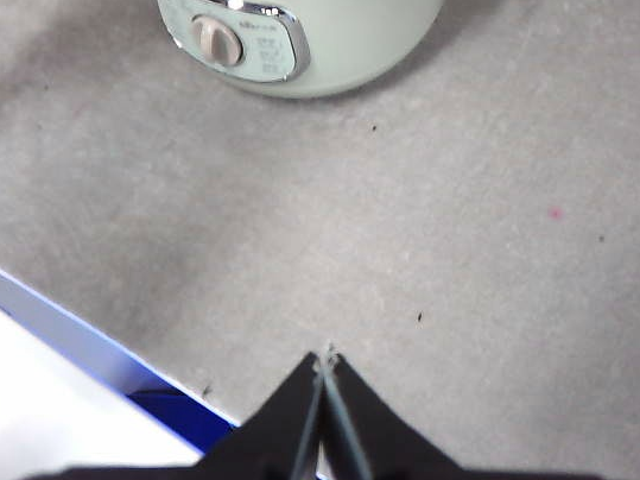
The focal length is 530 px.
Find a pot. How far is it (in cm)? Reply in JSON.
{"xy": [306, 31], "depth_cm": 36.8}
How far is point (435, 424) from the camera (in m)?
0.364
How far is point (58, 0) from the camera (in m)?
0.521
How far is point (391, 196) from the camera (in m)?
0.424
